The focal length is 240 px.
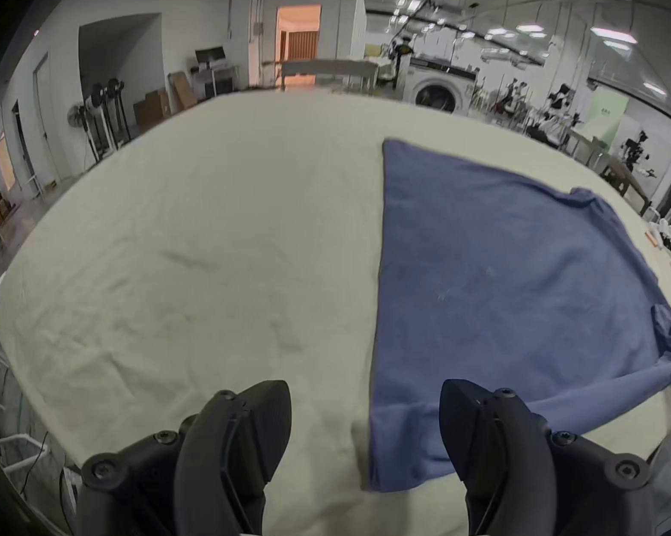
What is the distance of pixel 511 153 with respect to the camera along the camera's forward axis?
1.626ft

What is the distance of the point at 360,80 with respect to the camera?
536.8 centimetres

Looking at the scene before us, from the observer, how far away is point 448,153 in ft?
1.31

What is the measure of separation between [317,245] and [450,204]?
0.574 feet

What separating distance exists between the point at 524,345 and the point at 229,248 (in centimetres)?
26.3

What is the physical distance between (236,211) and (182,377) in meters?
0.17

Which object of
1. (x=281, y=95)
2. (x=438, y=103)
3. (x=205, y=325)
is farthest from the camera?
(x=438, y=103)

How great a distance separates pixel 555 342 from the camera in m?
0.15

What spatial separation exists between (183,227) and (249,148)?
0.21 meters

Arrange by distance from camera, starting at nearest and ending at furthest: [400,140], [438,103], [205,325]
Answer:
[205,325], [400,140], [438,103]

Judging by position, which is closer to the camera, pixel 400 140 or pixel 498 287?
pixel 498 287

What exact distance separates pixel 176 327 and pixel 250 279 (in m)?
0.07

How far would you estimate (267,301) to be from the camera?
170 millimetres

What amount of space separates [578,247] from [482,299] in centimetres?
25.3

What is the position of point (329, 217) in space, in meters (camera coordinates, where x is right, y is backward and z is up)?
(-0.006, -0.237, 0.050)

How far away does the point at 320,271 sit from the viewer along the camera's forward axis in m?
0.19

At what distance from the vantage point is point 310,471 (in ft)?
0.34

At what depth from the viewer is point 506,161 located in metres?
0.43

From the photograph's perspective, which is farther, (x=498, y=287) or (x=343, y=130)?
(x=343, y=130)

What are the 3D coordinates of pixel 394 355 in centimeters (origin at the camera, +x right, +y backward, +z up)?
(3.7, -14.5, -5.6)

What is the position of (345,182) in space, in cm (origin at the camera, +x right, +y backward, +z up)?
(1.1, -28.7, 10.6)

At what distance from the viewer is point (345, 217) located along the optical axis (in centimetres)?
23.7

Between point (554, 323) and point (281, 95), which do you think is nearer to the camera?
point (554, 323)
